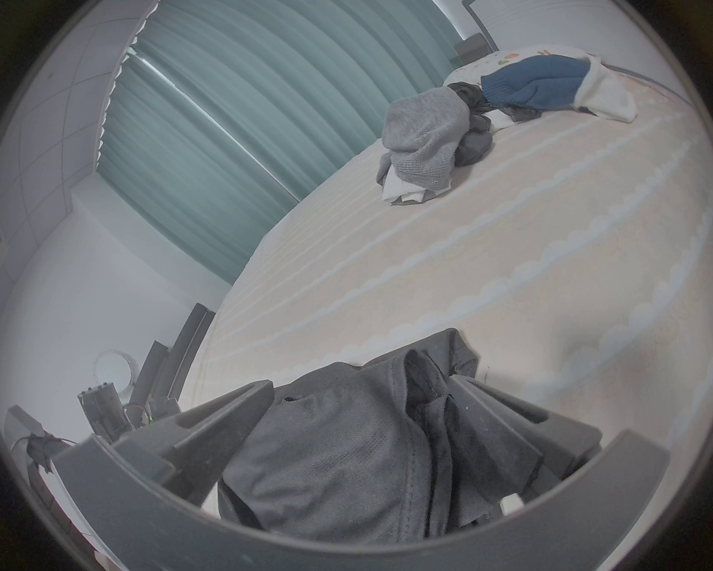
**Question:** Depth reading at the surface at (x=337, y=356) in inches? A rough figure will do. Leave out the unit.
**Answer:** 8

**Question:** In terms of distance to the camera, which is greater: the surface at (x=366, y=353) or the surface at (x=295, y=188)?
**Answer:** surface at (x=295, y=188)

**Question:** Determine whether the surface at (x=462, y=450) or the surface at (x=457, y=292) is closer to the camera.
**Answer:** surface at (x=462, y=450)

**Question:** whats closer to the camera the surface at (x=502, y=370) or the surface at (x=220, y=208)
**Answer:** surface at (x=502, y=370)

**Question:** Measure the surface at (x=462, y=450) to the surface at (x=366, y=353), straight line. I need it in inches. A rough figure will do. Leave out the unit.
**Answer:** 4

